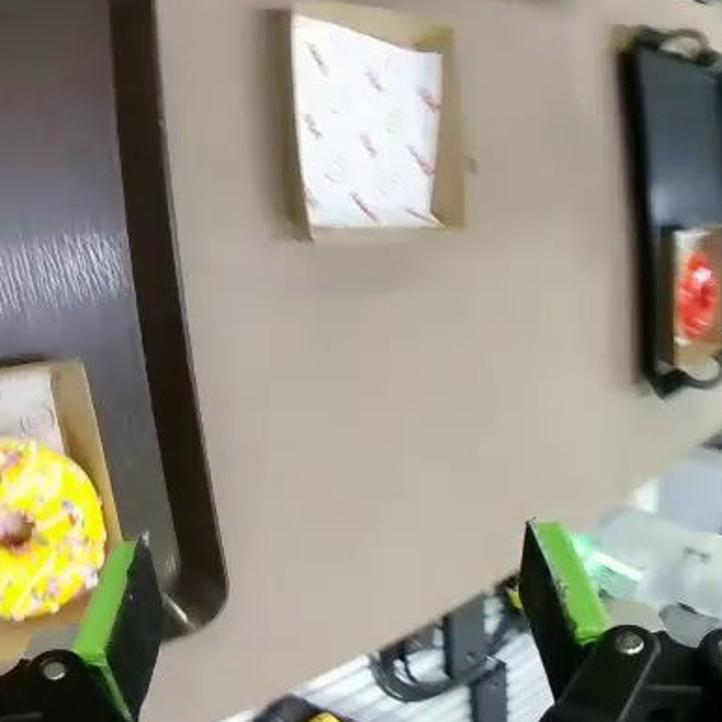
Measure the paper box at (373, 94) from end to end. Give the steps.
Real size: about 15.2 cm
Endpoints: (371, 8), (378, 239)
Apparent size = sqrt((378 - 371)^2 + (239 - 8)^2) = 231 px
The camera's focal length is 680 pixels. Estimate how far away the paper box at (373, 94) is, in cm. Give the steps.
Depth = focal length * real size / apparent size = 680 * 15.2 / 231 = 44.7 cm
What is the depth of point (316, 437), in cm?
43.3
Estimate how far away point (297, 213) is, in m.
0.410
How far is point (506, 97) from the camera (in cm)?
51.4
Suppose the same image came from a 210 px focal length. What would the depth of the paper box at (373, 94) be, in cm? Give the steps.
Depth = focal length * real size / apparent size = 210 * 15.2 / 231 = 13.8 cm
